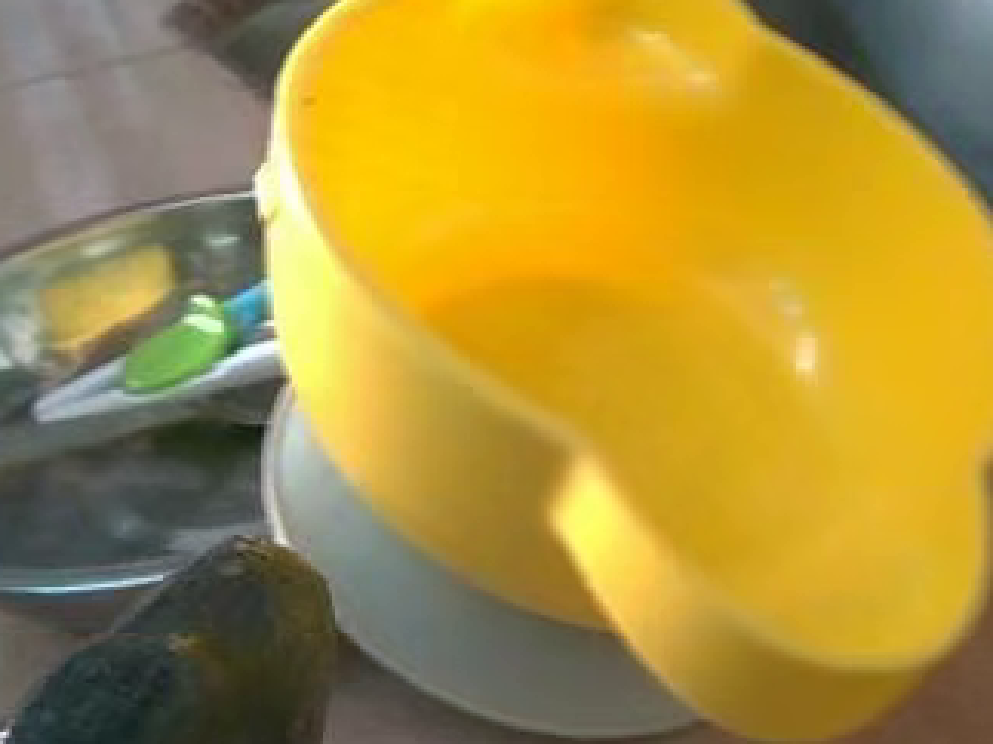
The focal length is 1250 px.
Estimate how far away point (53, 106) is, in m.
0.403
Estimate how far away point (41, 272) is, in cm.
26.8
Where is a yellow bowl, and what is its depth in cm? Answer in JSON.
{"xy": [659, 333], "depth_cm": 21.1}
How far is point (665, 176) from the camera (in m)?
0.211
